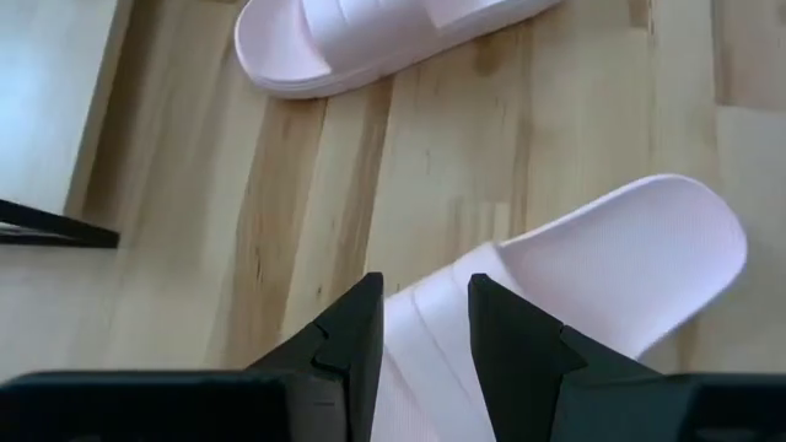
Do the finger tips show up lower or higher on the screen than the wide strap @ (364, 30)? lower
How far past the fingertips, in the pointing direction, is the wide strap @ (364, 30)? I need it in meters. approximately 0.177 meters
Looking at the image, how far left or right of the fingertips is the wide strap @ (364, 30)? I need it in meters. left: 0.030 meters
